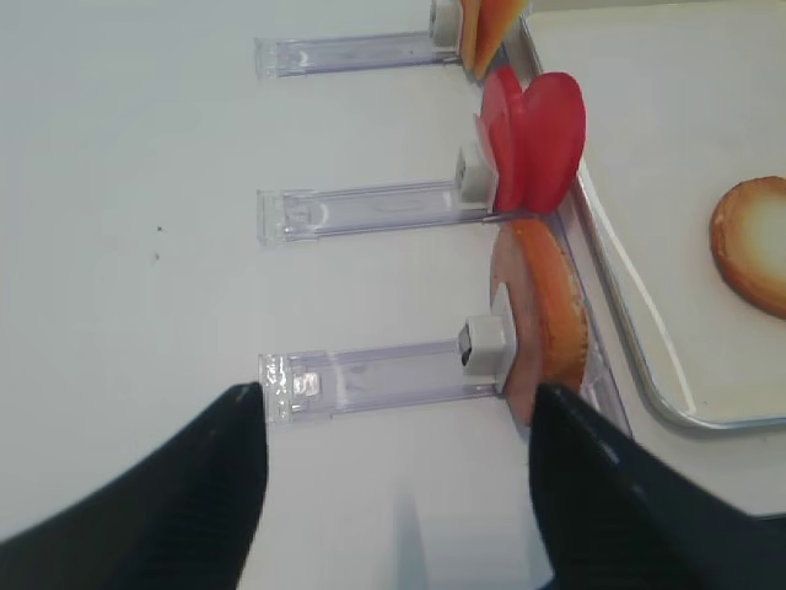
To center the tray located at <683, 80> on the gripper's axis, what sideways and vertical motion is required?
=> Right by 22 cm, up by 3 cm
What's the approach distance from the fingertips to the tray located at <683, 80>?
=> 36 cm
